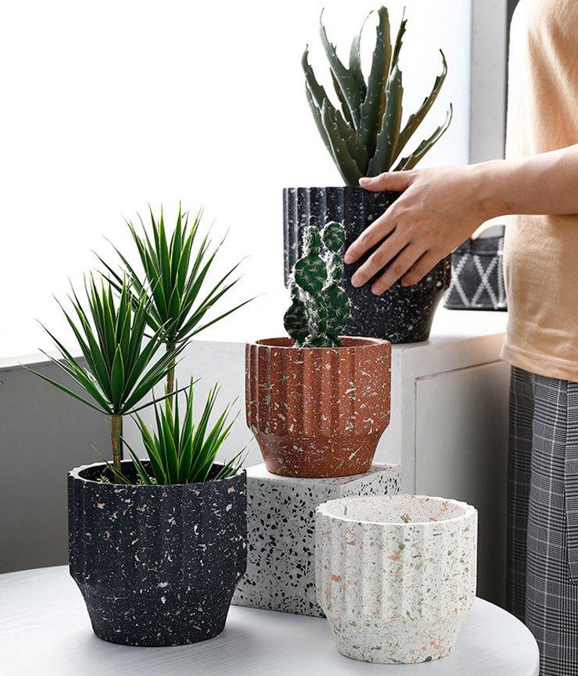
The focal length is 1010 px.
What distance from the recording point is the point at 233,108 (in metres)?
1.68

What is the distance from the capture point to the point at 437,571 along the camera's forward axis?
2.46ft

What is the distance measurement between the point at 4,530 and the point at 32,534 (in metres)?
0.05

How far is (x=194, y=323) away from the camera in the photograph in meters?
0.88

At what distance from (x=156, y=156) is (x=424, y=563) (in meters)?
0.93

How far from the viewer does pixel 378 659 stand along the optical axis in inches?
30.7

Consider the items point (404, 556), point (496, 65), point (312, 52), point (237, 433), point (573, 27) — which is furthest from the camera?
point (496, 65)

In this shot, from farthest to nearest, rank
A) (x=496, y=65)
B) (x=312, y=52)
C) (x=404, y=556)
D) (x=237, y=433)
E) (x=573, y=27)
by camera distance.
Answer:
(x=496, y=65) > (x=312, y=52) > (x=237, y=433) > (x=573, y=27) > (x=404, y=556)

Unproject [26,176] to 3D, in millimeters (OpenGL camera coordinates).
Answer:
(-334, 206, -1288)

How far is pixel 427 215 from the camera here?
111 centimetres

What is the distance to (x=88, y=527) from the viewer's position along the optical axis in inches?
31.3

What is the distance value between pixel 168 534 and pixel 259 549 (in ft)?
0.58

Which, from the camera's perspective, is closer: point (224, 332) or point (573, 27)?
point (573, 27)

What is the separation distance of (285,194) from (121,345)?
1.70 ft

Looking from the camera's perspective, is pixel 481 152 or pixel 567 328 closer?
pixel 567 328

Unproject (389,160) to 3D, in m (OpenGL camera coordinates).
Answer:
(0.12, 0.22, -1.23)

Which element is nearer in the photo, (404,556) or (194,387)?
(404,556)

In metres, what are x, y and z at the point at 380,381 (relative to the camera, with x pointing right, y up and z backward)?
(0.08, -0.04, -0.91)

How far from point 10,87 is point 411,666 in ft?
2.83

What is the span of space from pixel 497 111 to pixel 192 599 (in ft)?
6.35

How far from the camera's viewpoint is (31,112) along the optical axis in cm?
129

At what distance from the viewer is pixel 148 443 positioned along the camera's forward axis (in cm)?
82

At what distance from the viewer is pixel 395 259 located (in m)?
1.16
